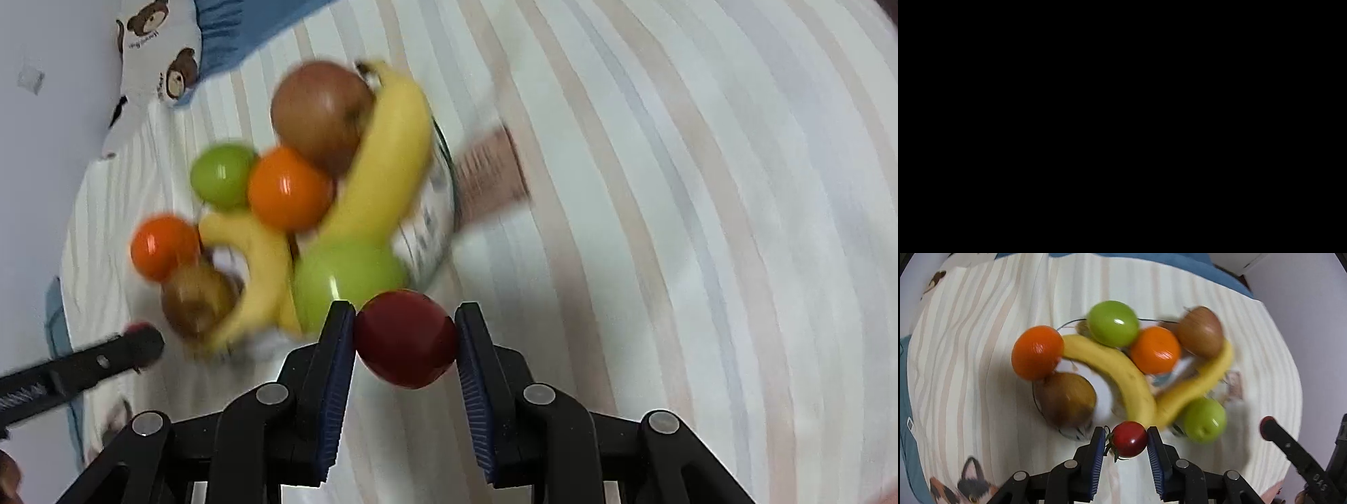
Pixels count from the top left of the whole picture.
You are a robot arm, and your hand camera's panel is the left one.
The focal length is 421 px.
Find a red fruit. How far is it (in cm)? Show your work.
Position in the image: (406, 339)
Opposite edges: (371, 300), (441, 375)
Span in the image = √((441 − 371)² + (375 − 300)²) = 103 px
Physical span ≈ 3.1 cm
Distance = focal length × physical span ÷ span in the image = 421 × 3.1 ÷ 103 = 12.7 cm
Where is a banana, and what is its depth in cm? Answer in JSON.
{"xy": [381, 159], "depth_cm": 21.6}
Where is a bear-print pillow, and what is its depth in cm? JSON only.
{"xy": [159, 37], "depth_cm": 101.8}
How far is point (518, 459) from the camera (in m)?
0.06
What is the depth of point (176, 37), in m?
1.03
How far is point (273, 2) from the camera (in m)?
0.97
